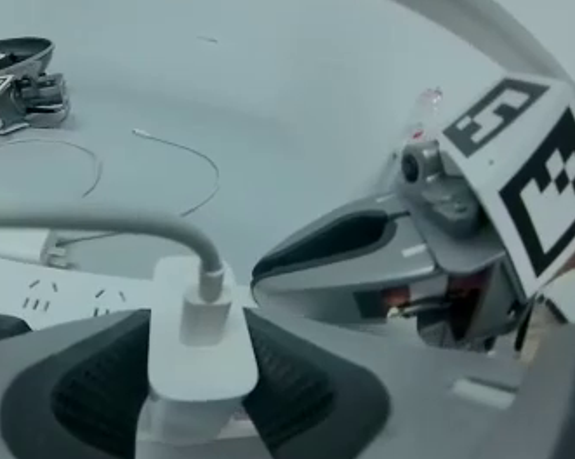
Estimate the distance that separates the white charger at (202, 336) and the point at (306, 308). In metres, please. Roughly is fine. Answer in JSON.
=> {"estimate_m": 0.09}
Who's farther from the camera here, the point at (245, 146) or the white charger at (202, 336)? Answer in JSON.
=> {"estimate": "point at (245, 146)"}
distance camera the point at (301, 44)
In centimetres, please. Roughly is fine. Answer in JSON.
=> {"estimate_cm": 85}
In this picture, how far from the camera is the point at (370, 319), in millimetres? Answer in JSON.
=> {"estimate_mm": 147}
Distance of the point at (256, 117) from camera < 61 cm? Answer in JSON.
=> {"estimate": false}
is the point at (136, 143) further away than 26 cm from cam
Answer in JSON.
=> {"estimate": true}
